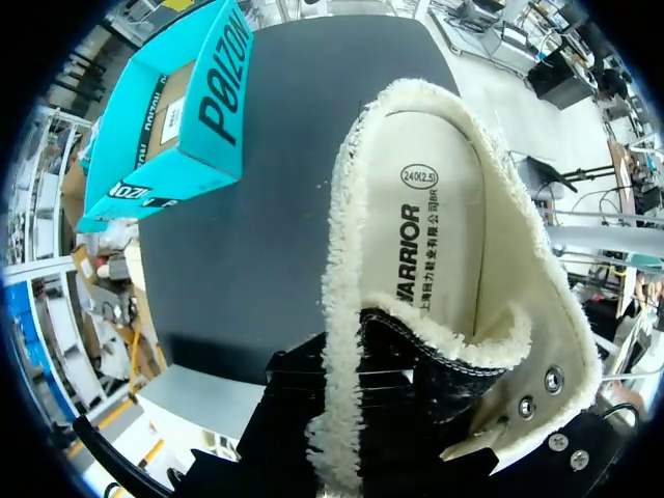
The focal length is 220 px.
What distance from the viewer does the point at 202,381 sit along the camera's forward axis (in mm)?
315

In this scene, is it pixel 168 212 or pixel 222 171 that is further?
pixel 168 212

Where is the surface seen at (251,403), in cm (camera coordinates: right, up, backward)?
(-14.5, -24.5, -28.3)

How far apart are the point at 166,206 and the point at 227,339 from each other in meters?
0.271

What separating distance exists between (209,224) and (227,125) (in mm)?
162

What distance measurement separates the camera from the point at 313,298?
0.318m

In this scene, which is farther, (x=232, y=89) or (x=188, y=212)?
(x=188, y=212)

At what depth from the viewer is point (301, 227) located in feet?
1.017

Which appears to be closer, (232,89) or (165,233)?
(232,89)

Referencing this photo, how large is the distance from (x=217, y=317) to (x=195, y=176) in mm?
231

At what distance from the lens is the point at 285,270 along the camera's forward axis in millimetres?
315

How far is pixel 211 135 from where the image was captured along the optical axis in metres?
0.221

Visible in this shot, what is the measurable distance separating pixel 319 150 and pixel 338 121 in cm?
6.0

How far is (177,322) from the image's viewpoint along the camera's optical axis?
32.8 centimetres

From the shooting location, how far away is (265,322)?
0.323 m

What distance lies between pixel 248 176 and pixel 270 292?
0.181m

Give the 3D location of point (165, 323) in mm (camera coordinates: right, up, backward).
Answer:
(-354, -138, -329)

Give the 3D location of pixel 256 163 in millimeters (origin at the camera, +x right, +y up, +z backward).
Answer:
(-127, 143, -303)

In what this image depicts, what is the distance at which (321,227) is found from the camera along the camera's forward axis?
0.310 meters

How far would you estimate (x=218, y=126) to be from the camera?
23.3 centimetres

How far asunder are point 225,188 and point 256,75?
0.235 meters
